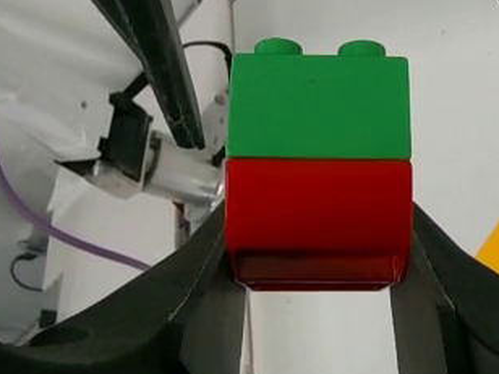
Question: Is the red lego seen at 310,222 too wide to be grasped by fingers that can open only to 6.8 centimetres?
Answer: no

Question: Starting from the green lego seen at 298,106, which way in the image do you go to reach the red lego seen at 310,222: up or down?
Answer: down

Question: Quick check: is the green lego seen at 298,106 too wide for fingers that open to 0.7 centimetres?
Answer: yes

